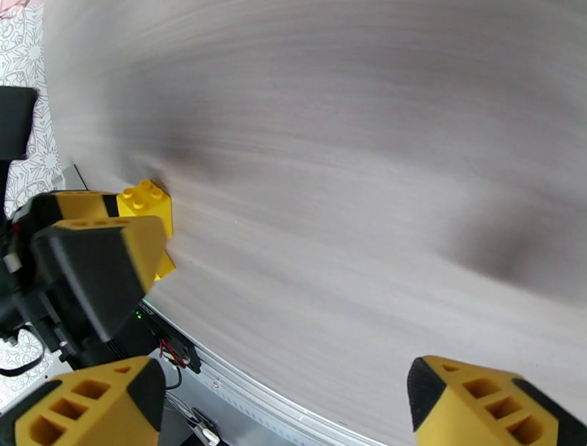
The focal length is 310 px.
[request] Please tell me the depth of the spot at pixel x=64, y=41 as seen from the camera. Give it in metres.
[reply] 0.233
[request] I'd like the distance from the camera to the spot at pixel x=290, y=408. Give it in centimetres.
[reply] 27.1
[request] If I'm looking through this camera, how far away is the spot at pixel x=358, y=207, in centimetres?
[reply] 12.8
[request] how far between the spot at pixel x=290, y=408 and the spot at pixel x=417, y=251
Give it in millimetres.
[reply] 236
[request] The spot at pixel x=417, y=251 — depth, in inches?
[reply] 4.7
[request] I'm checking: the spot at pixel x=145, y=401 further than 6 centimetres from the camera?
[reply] Yes.
